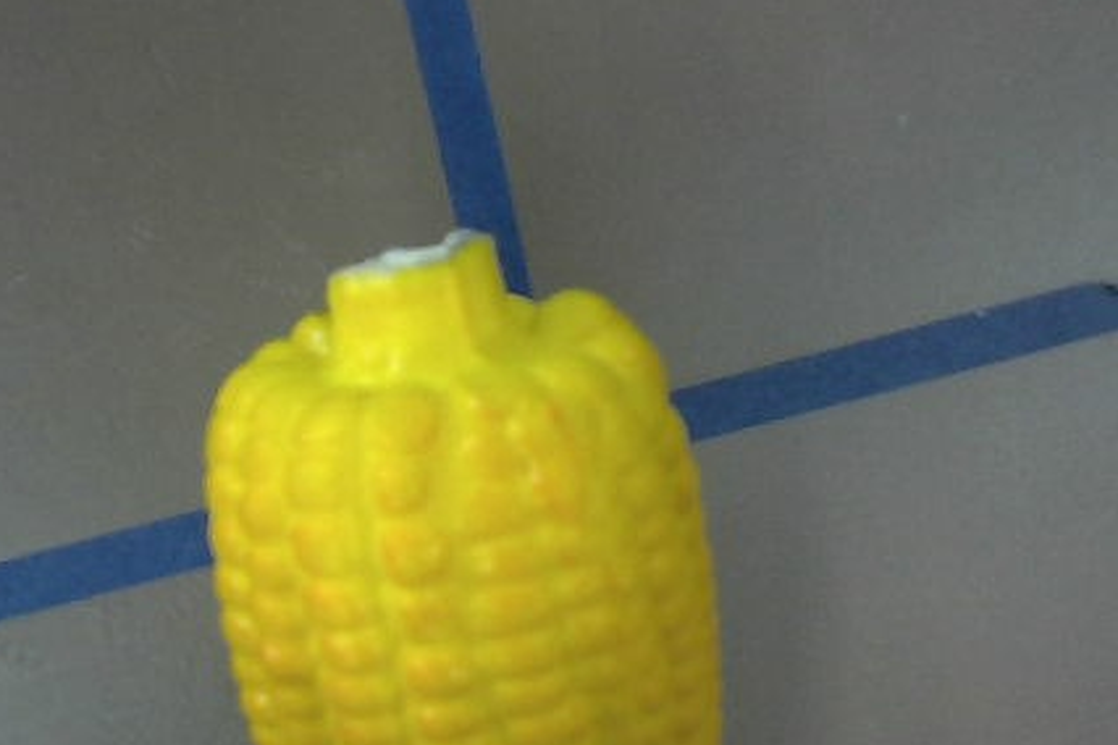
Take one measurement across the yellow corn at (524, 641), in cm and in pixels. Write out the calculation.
True span ≈ 4.6 cm
Opposite edges: (233, 675), (718, 619)
Span in pixels = sqrt((718 - 233)^2 + (675 - 619)^2) = 488 px
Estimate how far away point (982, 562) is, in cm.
22.1
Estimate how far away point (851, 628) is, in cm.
22.2
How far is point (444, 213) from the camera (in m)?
0.199
